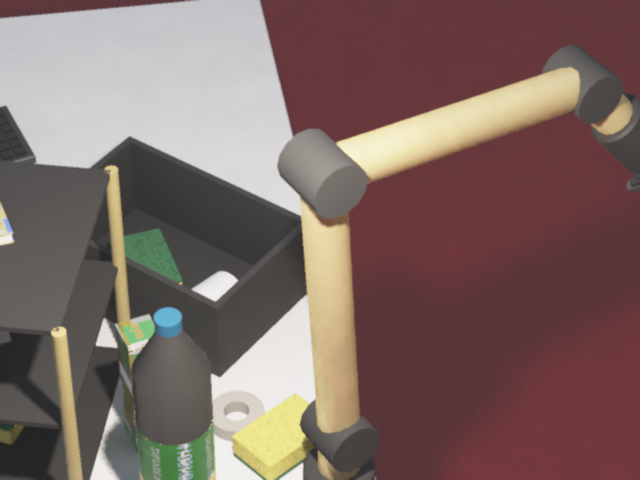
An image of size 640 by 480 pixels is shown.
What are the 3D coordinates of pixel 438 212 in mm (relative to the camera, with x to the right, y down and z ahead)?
(226, -52, 3910)

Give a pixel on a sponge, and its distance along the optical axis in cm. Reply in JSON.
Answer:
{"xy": [274, 440], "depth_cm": 245.1}

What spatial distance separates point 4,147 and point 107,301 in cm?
51.7

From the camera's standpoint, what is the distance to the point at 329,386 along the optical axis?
2.296 metres

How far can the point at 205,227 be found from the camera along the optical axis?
108.17 inches

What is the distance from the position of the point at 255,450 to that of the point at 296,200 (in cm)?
50.2

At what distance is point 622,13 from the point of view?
4.399 m

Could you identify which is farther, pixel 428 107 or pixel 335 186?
pixel 428 107

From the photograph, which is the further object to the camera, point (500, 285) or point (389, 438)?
point (500, 285)

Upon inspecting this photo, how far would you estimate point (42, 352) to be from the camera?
2.394 metres

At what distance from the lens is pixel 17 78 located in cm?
304.3

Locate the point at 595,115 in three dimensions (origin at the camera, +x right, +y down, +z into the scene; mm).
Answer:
(316, -143, 2352)

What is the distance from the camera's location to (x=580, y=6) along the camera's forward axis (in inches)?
173.92

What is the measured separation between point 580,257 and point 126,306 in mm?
1459

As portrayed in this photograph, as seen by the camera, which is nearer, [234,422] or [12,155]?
[234,422]

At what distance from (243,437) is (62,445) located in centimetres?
22.2

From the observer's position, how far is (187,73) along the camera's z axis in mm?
3053

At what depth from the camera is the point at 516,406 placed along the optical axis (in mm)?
3530
